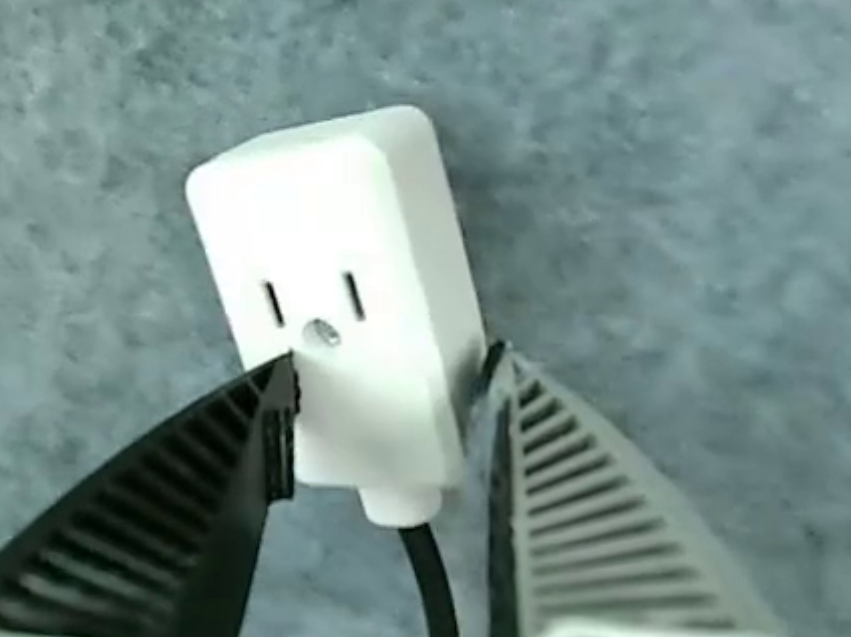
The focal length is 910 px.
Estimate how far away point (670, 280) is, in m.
0.124
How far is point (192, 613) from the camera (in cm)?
8.8
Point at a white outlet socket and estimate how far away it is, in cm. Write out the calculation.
Position in the image: (330, 262)
Endpoints: (239, 356), (475, 294)
Apparent size = √((475 − 239)² + (356 − 294)²) = 244 px
True size ≈ 3.4 cm
Distance = focal length × true size ÷ apparent size = 910 × 3.4 ÷ 244 = 12.7 cm
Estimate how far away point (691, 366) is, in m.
0.127
